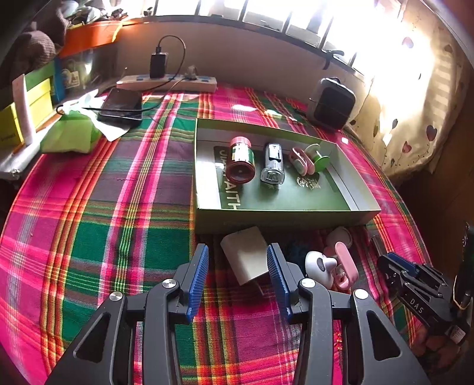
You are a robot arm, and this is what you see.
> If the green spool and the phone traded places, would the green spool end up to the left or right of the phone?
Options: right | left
left
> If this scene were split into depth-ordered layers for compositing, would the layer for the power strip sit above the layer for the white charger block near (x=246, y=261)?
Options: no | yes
no
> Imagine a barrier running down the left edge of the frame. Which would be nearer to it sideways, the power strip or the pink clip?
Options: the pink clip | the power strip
the power strip
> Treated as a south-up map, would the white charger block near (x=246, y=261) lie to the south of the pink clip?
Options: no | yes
no
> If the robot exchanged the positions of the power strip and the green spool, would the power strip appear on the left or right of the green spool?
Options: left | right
right
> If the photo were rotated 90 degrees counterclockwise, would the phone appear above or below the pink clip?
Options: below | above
below
